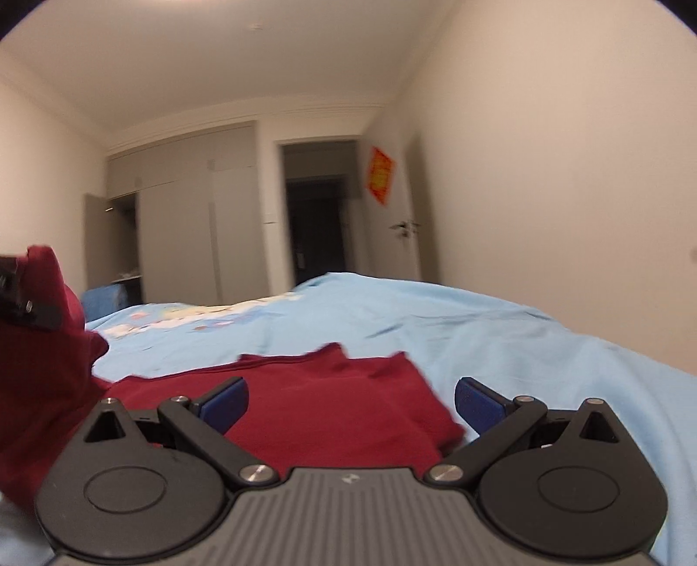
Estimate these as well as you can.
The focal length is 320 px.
Point (388, 44) appears at a camera distance of 2.15m.
Out of point (311, 231) and point (170, 238), the one further from the camera is point (311, 231).
The depth of point (212, 113) is 2.73m.
From the camera's viewpoint, the closer of point (440, 174) and point (324, 93) is point (440, 174).
Looking through the camera, point (386, 125) is about 2.37m away.
